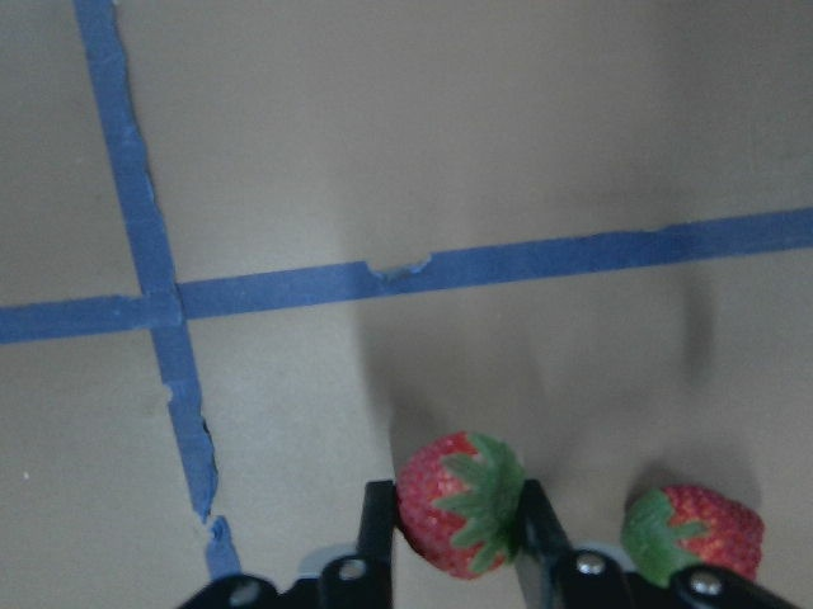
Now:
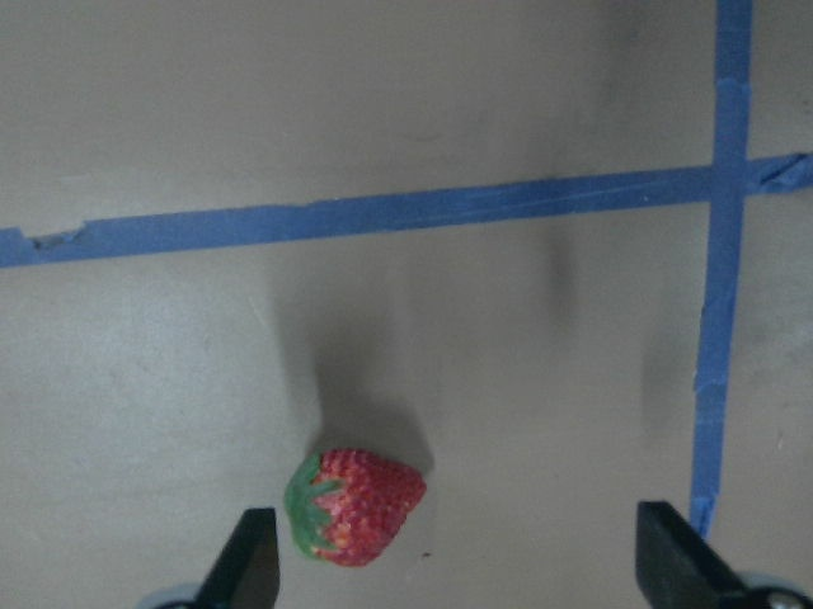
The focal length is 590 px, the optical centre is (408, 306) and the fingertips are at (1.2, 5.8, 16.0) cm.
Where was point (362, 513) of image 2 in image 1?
[736, 558]
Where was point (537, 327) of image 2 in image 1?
out of view
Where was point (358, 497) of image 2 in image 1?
[730, 541]
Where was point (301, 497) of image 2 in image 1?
[661, 540]
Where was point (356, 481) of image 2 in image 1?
[721, 523]
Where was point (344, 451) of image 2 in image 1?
[687, 488]
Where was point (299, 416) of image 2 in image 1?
[624, 449]
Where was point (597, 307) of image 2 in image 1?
out of view
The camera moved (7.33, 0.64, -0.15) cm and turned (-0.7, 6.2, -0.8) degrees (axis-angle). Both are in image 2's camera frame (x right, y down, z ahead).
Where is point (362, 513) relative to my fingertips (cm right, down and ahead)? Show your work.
In image 1: (736, 558)
Lens distortion: small
Without the rotation = (736, 558) rotated by (0.7, -6.2, 0.8) degrees = (652, 541)
Parallax in x = 652 - 362 = 290 px
Pixels from centre = 652 - 408 = 244 px
Depth = (focal length × move right - pixels from centre × move ahead) / parallax = (590 × 7.33 - 244 × (-0.15)) / 290 = (4324.7 - (-36.6)) / 290 = 4361.3 / 290 = 15.0 cm
Right of the camera = (x - centre x) × depth / focal length = (362 - 408) × 15.0 / 590 = -1.2 cm
Down from the camera = (y - centre y) × depth / focal length = (513 - 306) × 15.0 / 590 = 5.3 cm
From the fingertips = (right, down, depth) - fingertips = (-1.2, 5.3, 15.0) - (1.2, 5.8, 16.0) = (-2.4, -0.5, -1.0) cm
Between the fingers? maybe
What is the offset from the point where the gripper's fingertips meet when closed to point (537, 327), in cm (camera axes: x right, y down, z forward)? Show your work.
In image 1: out of view, so can't triangulate
Depth ≈ 17.1 cm
Right of the camera = (x - centre x) × depth / focal length = (537 - 408) × 17.1 / 590 = 3.7 cm
Down from the camera = (y - centre y) × depth / focal length = (327 - 306) × 17.1 / 590 = 0.6 cm
From the fingertips = (right, down, depth) - fingertips = (3.7, 0.6, 17.1) - (1.2, 5.8, 16.0) = (2.5, -5.2, 1.1) cm
Between the fingers? no
